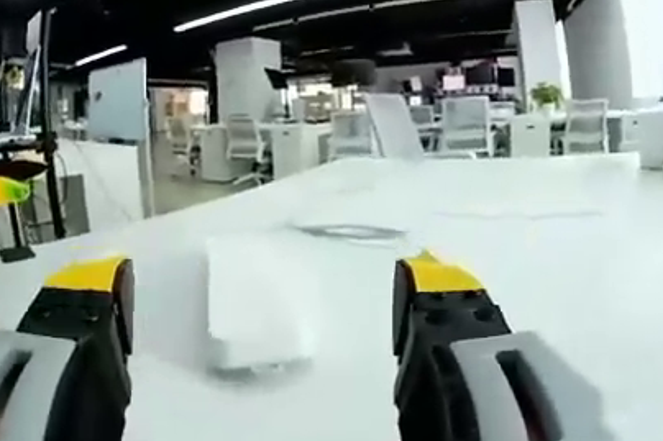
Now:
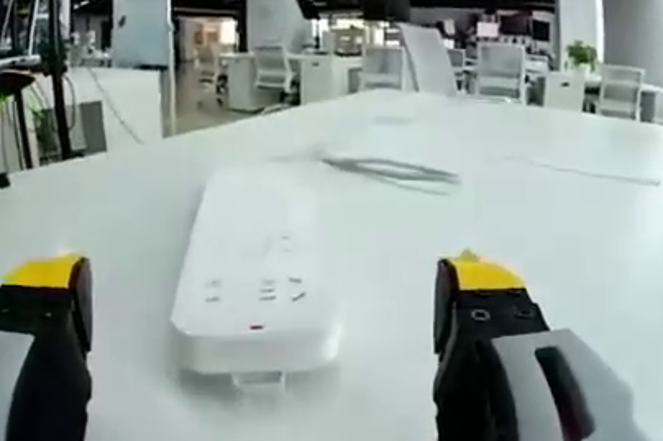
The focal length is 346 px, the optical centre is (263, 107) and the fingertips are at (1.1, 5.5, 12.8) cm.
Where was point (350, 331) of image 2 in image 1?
[323, 364]
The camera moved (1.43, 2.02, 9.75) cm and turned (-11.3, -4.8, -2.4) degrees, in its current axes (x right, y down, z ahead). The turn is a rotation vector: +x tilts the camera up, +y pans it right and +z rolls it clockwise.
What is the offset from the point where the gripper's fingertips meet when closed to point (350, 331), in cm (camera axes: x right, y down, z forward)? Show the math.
Same point in image 1: (323, 364)
Lens distortion: too large to triangulate
Depth by eye: about 15.1 cm
Right of the camera: about 4.6 cm
Down from the camera: about 12.0 cm
Offset = (right, down, depth) - fingertips = (4.6, 12.0, 15.1) - (1.1, 5.5, 12.8) = (3.5, 6.5, 2.3) cm
Between the fingers? no
